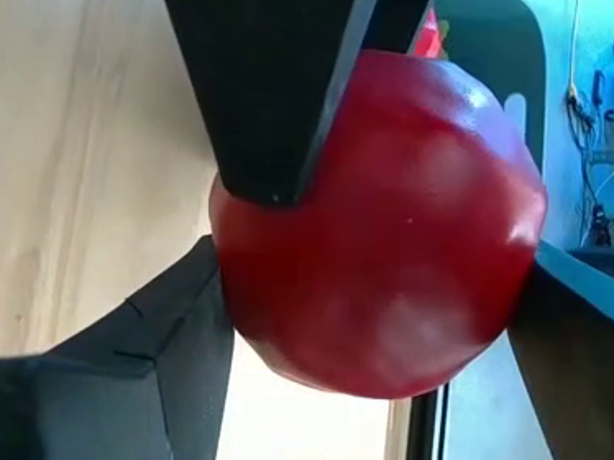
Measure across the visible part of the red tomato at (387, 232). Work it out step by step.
Real size: about 5.9 cm
Opposite edges: (254, 348), (511, 125)
Size in the image = sqrt((511 - 254)^2 + (348 - 125)^2) = 340 px
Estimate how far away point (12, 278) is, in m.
0.193
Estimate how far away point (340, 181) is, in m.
0.081
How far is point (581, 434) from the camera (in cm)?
7.9
